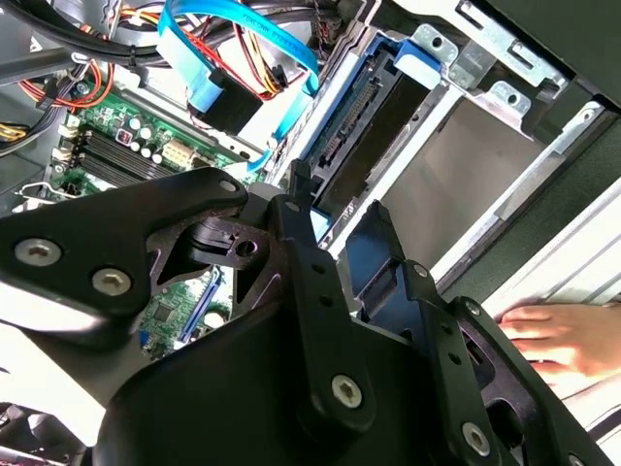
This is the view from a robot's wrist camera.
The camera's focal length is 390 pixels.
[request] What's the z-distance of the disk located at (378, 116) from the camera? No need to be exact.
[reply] 15 cm or so.
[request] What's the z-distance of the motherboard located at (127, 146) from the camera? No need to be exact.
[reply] 29 cm or so.
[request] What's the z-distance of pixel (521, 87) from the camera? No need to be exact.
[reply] 14 cm or so.
